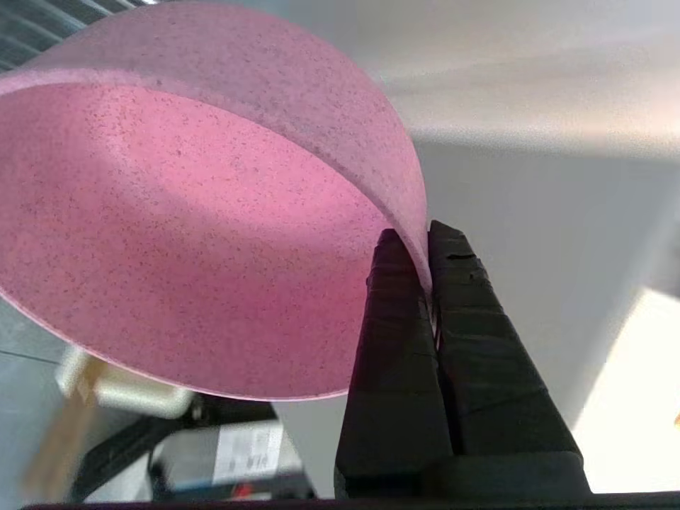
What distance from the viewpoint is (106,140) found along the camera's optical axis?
0.517 feet

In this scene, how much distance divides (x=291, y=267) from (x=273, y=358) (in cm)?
3.7

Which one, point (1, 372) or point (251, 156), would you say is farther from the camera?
point (1, 372)

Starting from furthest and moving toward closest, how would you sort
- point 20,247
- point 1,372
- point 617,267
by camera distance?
point 1,372, point 617,267, point 20,247

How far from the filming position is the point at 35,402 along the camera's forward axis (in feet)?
2.757

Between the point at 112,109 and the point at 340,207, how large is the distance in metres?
0.080

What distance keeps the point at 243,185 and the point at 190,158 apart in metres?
0.021

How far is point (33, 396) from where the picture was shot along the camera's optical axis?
0.836 meters

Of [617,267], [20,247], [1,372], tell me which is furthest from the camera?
[1,372]

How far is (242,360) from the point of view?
0.177 meters

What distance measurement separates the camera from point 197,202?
18.1 centimetres

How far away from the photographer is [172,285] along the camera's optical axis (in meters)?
0.183

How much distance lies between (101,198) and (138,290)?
0.114 feet

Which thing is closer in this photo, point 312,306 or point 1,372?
point 312,306

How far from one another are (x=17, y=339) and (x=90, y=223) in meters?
0.777

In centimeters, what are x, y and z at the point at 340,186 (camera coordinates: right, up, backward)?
(0.0, 2.5, -16.9)

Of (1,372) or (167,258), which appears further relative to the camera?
(1,372)

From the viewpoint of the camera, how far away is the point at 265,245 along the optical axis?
0.189 metres

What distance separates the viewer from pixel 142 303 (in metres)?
0.175

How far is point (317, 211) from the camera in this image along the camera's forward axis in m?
0.178

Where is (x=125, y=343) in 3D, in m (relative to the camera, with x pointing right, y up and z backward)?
(-0.074, -0.031, -0.166)

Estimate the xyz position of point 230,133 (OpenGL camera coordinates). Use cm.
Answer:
(-3.8, 4.2, -16.5)

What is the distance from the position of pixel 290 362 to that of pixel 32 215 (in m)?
0.094
